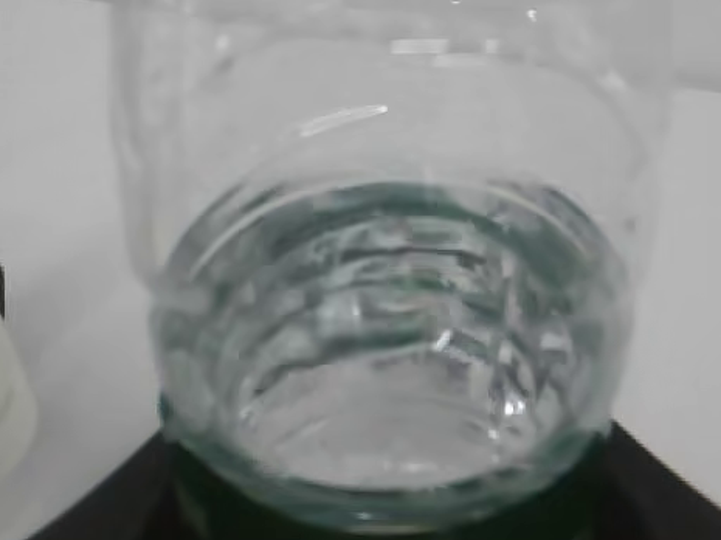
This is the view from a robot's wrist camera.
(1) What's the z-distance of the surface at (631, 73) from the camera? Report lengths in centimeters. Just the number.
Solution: 46.6
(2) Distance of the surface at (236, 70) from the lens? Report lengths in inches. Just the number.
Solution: 18.9
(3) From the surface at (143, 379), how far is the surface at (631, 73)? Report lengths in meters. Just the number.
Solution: 0.342
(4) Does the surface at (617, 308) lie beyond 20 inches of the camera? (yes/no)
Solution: No
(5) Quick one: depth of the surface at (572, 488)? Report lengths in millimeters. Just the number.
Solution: 100
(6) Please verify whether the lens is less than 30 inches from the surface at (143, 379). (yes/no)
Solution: Yes
